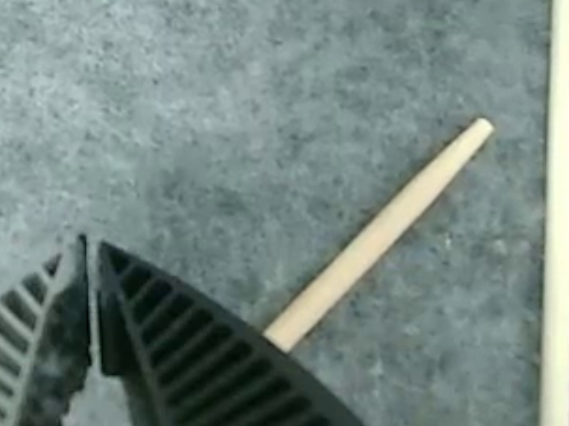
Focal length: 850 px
Q: For this image, determine the depth of the point at (427, 265). In centimetres, please.
A: ~17.0cm.
Q: Checking: how far is the point at (314, 218) from my camera right now? In centimetres, please.
A: ~16.5cm.
Q: depth of the point at (252, 284)
In centimetres, please.
A: ~16.1cm.
Q: How far away from the viewer does the point at (271, 102) sit? In centimetres, please.
A: ~16.4cm.
Q: Find the distance between the point at (539, 100) and the point at (462, 276). In centimetres, please.
A: ~3.9cm.
Q: Guess how far the point at (17, 124) is from the lens. In centimetres, please.
A: ~15.1cm.
